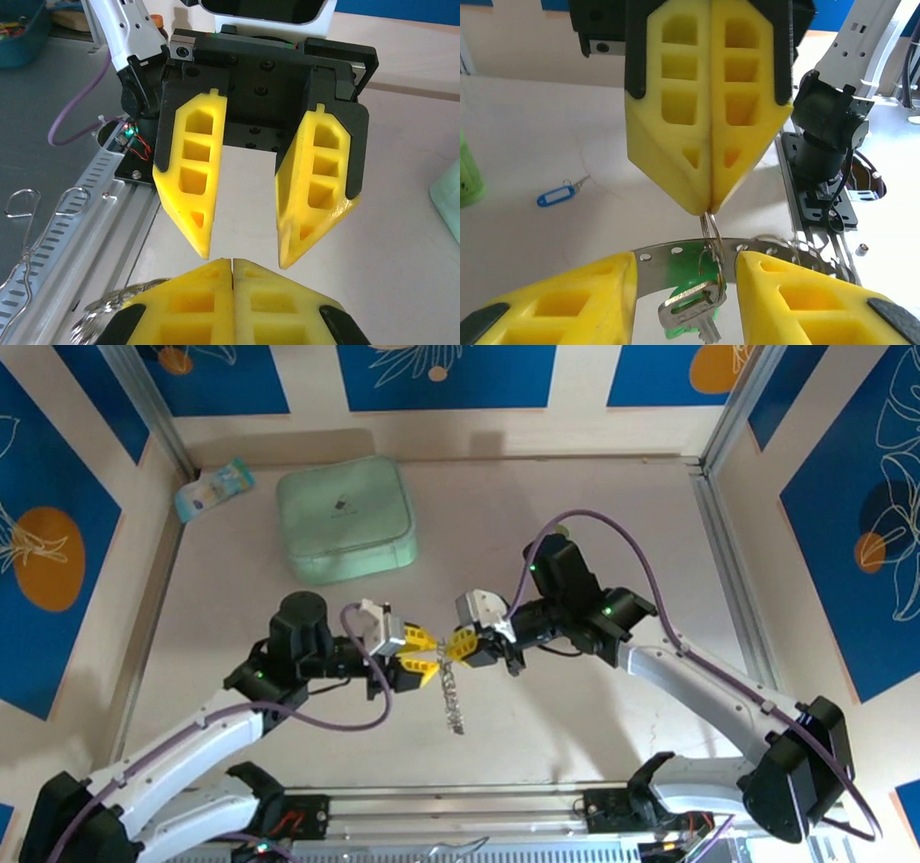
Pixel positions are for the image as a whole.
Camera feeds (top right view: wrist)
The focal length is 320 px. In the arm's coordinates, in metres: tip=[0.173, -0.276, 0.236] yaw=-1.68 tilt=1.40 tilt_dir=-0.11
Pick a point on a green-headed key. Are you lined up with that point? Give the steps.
Green-headed key: pixel (693, 304)
Going straight down, the gripper lands at: (686, 302)
Offset right in the image: about 0.002 m
Offset up in the image: about 0.000 m
Image right, in the arm's axes = (cos(yaw), sin(yaw)) = (cos(-1.68), sin(-1.68)) = (-0.109, -0.994)
Image up, in the arm's axes = (-sin(yaw), cos(yaw)) = (0.994, -0.109)
Move = offset right * image right + offset up * image up = 0.002 * (-0.109, -0.994) + 0.000 * (0.994, -0.109) = (0.000, -0.002) m
Target = tip + move = (0.173, -0.276) + (0.000, -0.002) = (0.173, -0.278) m
Length of the move = sqrt(0.000^2 + (-0.002)^2) = 0.002 m
Lined up (within 0.02 m)? 0.002 < 0.02, so yes
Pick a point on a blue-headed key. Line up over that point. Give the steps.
Blue-headed key: pixel (556, 196)
Going straight down, the gripper lands at: (686, 302)
Offset right in the image: about -0.166 m
Offset up in the image: about 0.246 m
Image right, in the arm's axes = (cos(yaw), sin(yaw)) = (cos(-1.68), sin(-1.68)) = (-0.109, -0.994)
Image up, in the arm's axes = (-sin(yaw), cos(yaw)) = (0.994, -0.109)
Move = offset right * image right + offset up * image up = -0.166 * (-0.109, -0.994) + 0.246 * (0.994, -0.109) = (0.263, 0.138) m
Target = tip + move = (0.173, -0.276) + (0.263, 0.138) = (0.436, -0.138) m
Length of the move = sqrt(0.263^2 + 0.138^2) = 0.297 m
Lined up before the move (within 0.02 m)? 0.297 >= 0.02, so no
